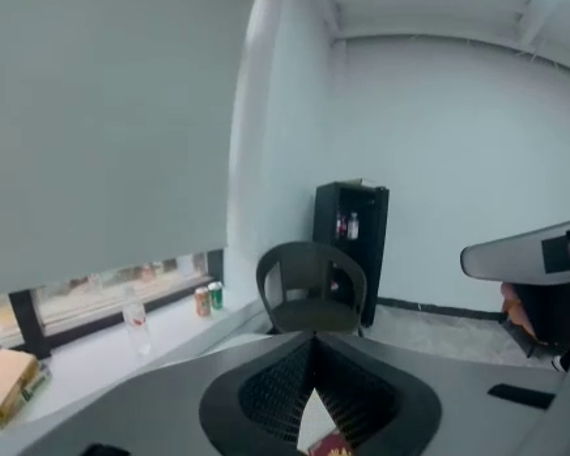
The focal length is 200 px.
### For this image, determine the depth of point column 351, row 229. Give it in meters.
Around 1.341 meters.

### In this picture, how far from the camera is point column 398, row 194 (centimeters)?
Close to 157.0 centimeters.

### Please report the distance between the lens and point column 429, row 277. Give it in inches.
Estimated at 57.7 inches.

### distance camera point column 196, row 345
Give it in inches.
Somewhere near 26.9 inches.

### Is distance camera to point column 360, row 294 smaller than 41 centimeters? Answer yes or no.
no

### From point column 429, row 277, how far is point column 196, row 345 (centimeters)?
Close to 182.8 centimeters.

